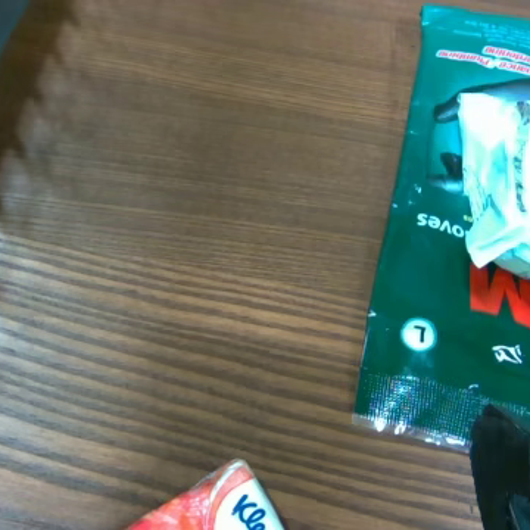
Work out whether, in its camera frame, the gripper shifts up or down to point straight at the red-and-white packet.
[A] up
[B] down
[B]
How far does the hand have to reach forward to get level with the red-and-white packet?
[A] 77 mm
[B] 12 mm
[C] 42 mm
[D] 23 mm
[C]
How far across, left or right, is the red-and-white packet from the jaws in millimetres?
2 mm right
